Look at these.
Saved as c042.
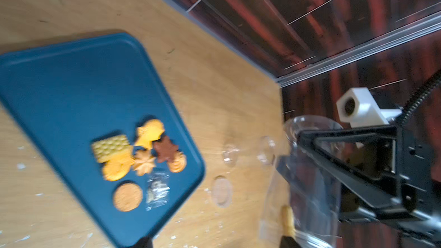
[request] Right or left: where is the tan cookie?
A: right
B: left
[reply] B
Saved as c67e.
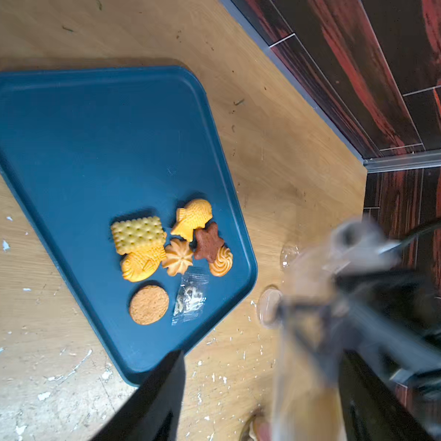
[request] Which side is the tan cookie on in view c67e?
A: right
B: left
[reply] B
